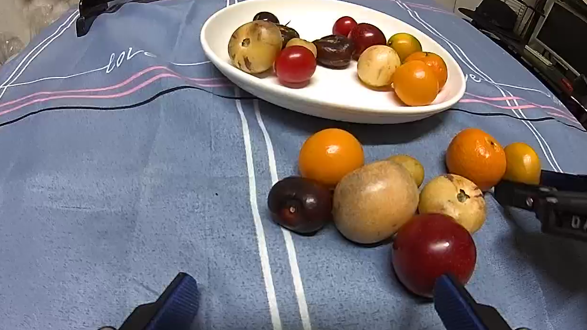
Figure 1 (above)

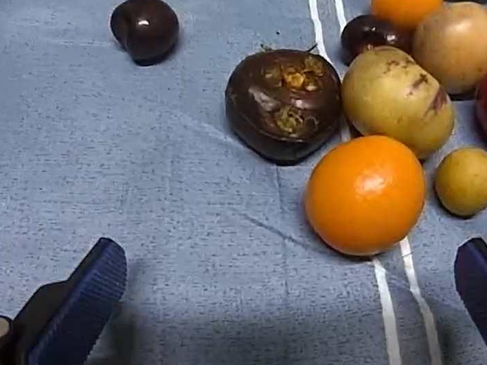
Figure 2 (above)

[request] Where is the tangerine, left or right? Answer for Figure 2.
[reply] right
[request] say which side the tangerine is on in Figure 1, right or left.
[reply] right
